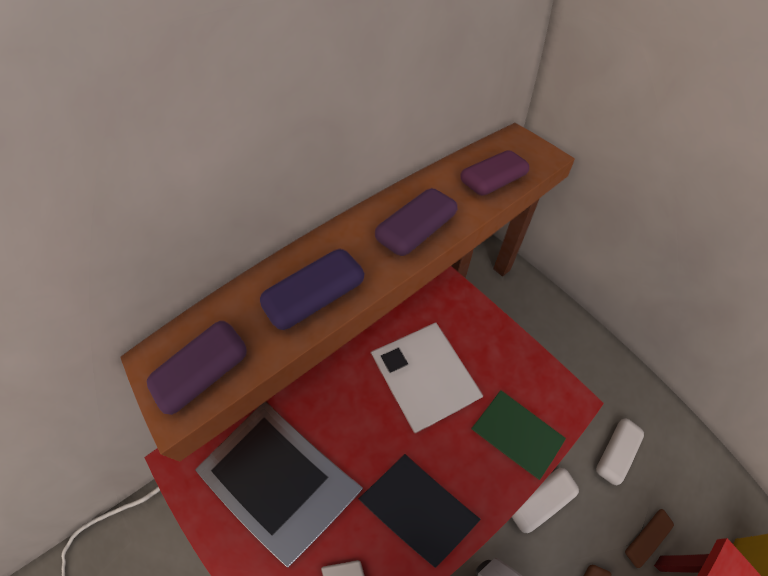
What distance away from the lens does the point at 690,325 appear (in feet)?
3.54

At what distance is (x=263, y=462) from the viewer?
722 mm

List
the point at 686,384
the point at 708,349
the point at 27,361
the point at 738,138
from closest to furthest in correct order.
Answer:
the point at 27,361 → the point at 738,138 → the point at 708,349 → the point at 686,384

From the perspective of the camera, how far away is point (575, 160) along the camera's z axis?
117.5 cm

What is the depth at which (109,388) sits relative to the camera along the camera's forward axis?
716 mm

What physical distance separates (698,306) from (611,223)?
458 millimetres

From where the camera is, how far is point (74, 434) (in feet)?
2.28

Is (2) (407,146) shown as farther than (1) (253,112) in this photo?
Yes

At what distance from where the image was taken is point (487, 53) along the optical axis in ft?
2.81

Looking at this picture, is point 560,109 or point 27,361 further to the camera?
point 560,109

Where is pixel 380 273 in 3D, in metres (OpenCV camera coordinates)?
(-0.008, -0.032, 0.817)

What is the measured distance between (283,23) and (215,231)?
16.28 inches

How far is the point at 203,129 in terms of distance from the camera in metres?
0.53

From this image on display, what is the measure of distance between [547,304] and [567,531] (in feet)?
3.11

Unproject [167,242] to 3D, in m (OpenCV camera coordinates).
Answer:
(-0.407, -0.086, 0.623)

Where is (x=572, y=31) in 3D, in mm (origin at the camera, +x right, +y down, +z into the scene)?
(589, -801, 877)

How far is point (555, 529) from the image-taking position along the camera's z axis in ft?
3.35

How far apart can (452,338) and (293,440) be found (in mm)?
445

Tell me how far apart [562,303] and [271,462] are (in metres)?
1.36

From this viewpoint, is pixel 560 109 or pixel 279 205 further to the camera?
pixel 560 109

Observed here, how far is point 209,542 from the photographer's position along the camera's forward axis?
24.22 inches

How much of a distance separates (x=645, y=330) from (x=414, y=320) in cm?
106.7

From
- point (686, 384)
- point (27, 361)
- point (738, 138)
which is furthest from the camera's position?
point (686, 384)
